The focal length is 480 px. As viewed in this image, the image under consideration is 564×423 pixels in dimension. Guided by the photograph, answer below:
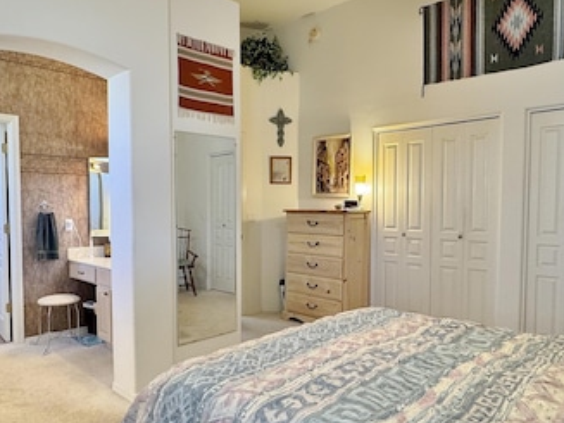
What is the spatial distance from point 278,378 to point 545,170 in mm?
2996

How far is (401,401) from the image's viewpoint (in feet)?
4.71

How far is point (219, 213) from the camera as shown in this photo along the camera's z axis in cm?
378

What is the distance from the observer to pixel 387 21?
455cm

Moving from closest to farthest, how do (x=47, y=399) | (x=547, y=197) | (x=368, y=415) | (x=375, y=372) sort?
(x=368, y=415) → (x=375, y=372) → (x=47, y=399) → (x=547, y=197)

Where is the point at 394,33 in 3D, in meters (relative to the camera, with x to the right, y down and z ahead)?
(1.02, -1.63, 4.51)

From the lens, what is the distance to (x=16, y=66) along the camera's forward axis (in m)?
4.29

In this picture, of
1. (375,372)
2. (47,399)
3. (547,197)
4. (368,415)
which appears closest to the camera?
(368,415)

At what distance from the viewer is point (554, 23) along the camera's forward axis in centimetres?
358

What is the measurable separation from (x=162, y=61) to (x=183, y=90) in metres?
0.25

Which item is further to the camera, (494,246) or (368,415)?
(494,246)

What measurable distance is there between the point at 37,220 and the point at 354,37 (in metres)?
3.56

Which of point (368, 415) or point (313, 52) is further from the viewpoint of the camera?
point (313, 52)

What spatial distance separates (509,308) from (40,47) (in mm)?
3756

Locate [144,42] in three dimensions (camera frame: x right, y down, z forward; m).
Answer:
(-0.92, -1.12, 3.16)

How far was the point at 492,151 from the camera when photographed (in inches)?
154

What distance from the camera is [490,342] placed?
204 cm

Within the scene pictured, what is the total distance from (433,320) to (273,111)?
3541 mm

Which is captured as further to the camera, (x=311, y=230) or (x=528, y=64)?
(x=311, y=230)

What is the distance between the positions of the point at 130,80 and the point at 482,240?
297 centimetres

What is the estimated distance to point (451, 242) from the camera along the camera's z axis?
4171mm

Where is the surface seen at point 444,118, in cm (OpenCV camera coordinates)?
(137, -79, 417)

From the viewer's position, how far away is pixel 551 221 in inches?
143
